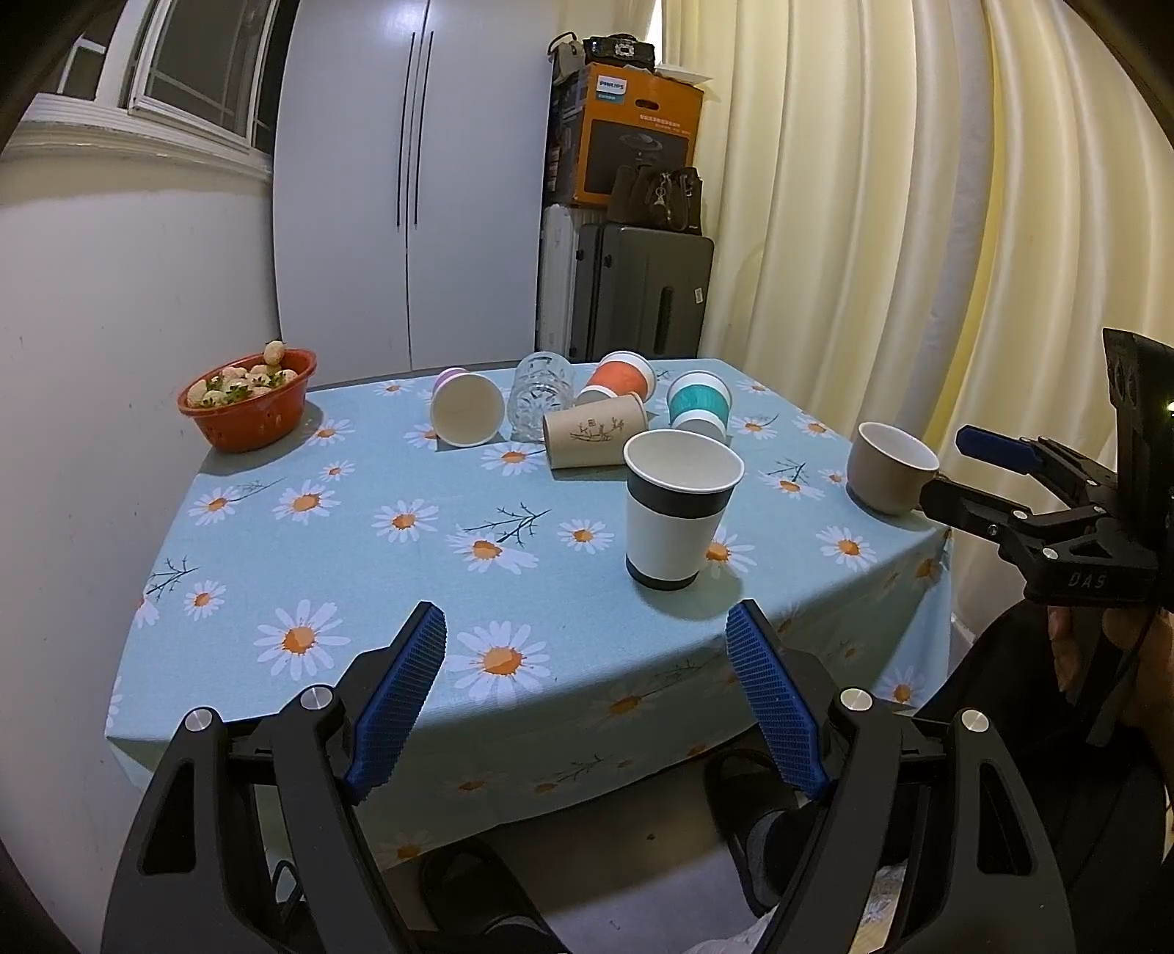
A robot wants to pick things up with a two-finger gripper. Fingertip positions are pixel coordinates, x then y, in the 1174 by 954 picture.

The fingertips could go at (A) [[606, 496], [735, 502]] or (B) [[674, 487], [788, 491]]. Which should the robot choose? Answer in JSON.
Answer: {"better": "A", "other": "finger_hits_object"}

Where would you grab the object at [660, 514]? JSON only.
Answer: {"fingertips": [[609, 487], [740, 518]]}

